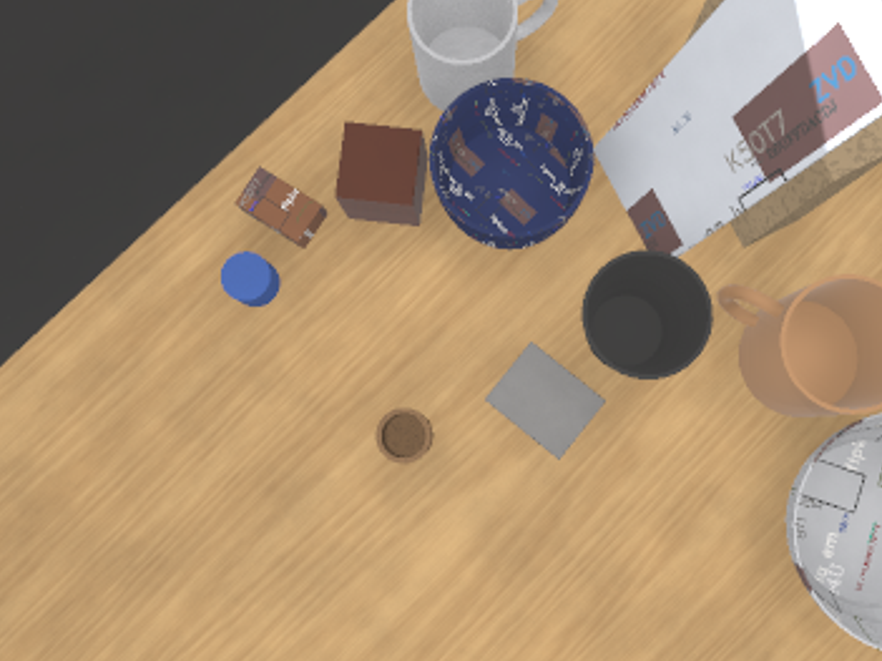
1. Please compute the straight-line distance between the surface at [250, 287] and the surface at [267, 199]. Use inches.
2.6 inches.
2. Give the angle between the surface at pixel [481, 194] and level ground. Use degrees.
0 degrees.
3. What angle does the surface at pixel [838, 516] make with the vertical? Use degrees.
90 degrees.
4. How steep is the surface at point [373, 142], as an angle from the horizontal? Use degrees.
0 degrees.
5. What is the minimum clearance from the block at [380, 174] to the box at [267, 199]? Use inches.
0.6 inches.
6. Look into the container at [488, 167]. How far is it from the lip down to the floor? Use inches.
2.3 inches.
